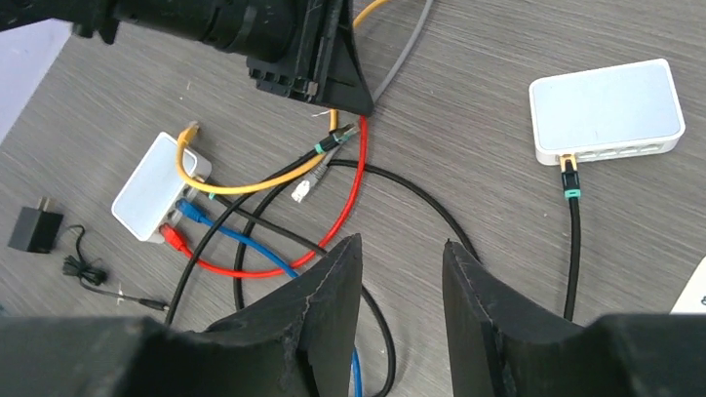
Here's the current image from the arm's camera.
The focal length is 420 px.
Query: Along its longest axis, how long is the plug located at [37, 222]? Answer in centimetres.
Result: 6.6
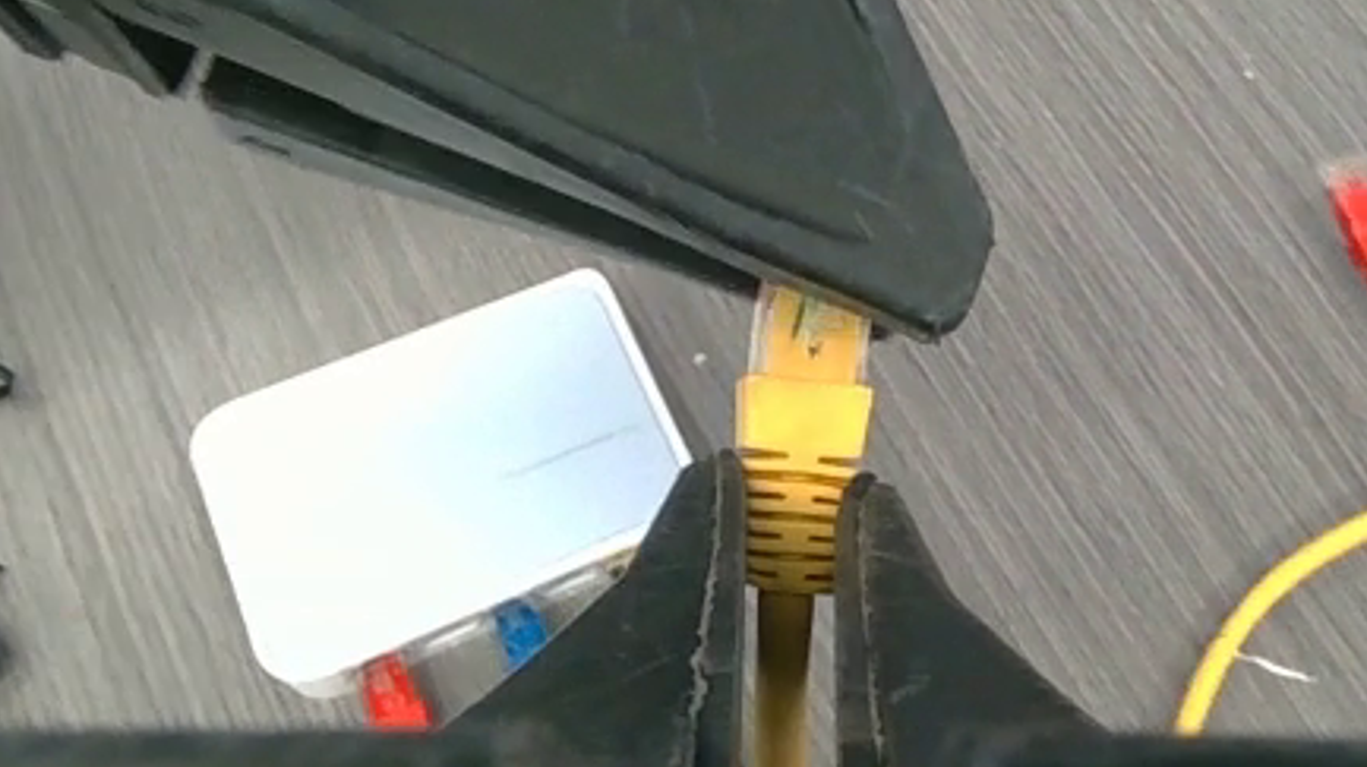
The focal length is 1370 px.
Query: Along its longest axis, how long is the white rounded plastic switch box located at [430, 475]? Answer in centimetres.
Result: 10.3
